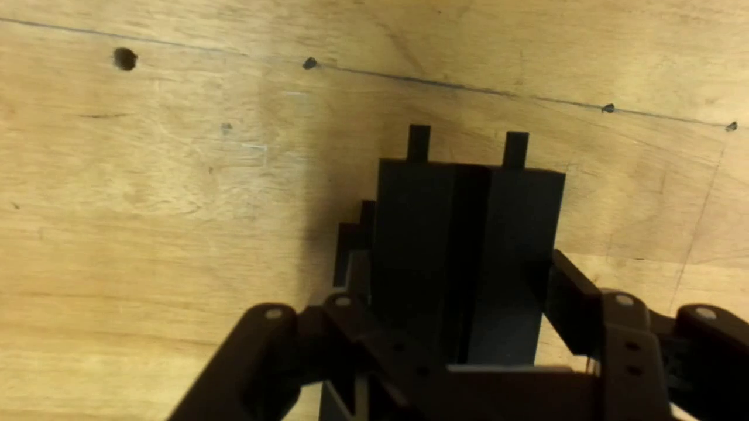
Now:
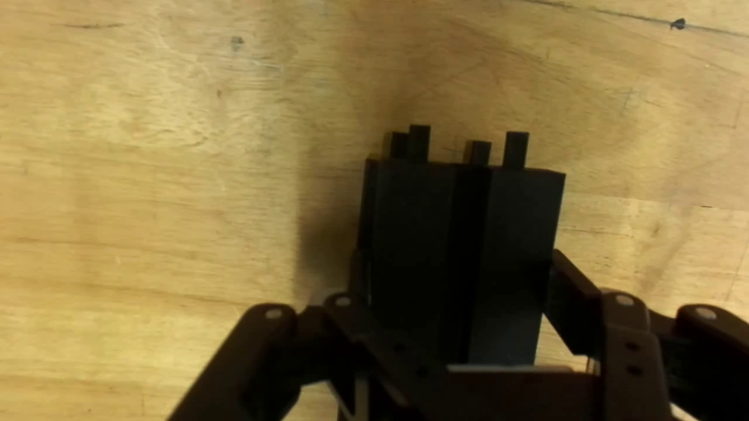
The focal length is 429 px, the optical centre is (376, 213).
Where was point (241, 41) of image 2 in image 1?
[230, 126]
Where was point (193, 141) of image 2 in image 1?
[188, 210]
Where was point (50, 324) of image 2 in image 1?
[59, 366]
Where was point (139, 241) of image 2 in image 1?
[140, 294]
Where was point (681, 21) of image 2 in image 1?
[610, 106]
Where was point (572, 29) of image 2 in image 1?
[517, 113]
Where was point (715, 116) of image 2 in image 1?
[643, 184]
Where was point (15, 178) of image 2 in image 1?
[31, 242]
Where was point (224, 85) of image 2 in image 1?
[215, 163]
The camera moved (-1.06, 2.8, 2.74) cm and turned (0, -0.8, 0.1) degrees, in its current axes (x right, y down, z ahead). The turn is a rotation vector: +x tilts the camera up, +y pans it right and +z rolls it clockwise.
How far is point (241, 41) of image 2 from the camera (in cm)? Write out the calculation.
In image 1: (230, 126)
Lens distortion: small
Without the rotation = (230, 126) rotated by (0, 0.8, -0.1) degrees = (237, 127)
Shift in y = 127 - 41 = 86 px
Pixels from centre = 127 - 213 = -86 px
Depth = (focal length * move down - pixels from centre * move ahead) / shift = (429 * 2.8 - (-86) * 2.74) / 86 = (1201.2 - (-235.64)) / 86 = 1436.84 / 86 = 16.7 cm
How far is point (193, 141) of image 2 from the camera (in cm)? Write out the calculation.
In image 1: (188, 210)
Lens distortion: small
Without the rotation = (188, 210) rotated by (0, 0.8, -0.1) degrees = (195, 210)
Shift in y = 210 - 141 = 69 px
Pixels from centre = 210 - 213 = -3 px
Depth = (focal length * move down - pixels from centre * move ahead) / shift = (429 * 2.8 - (-3) * 2.74) / 69 = (1201.2 - (-8.22)) / 69 = 1209.42 / 69 = 17.5 cm
